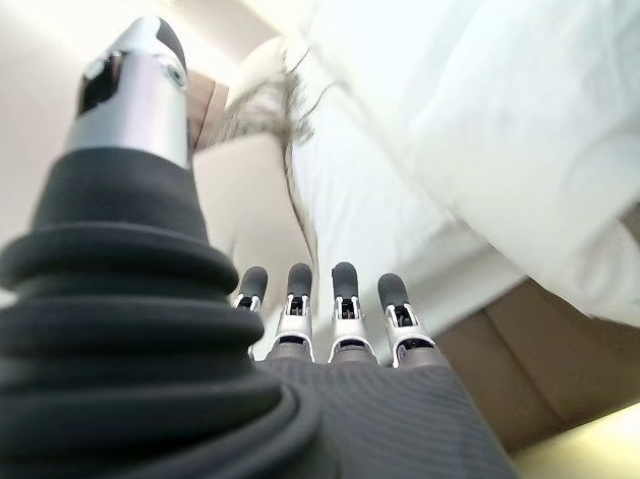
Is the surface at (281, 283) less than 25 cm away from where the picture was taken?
no
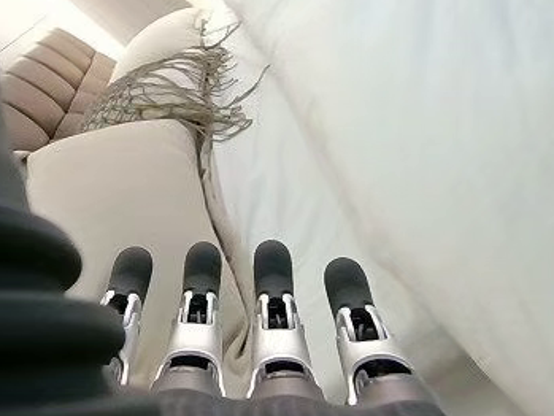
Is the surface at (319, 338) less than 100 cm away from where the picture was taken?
yes
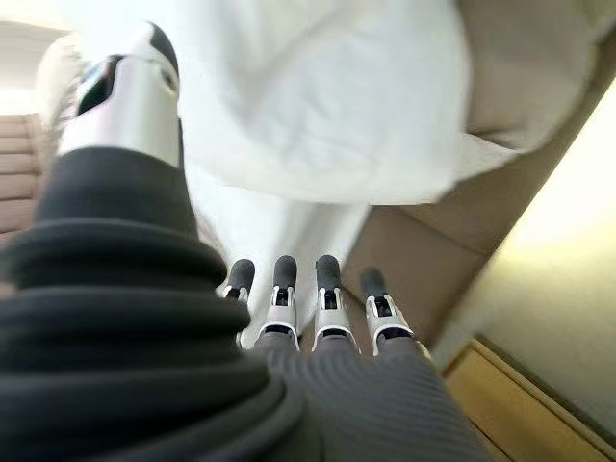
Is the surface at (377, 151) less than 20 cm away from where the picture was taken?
no
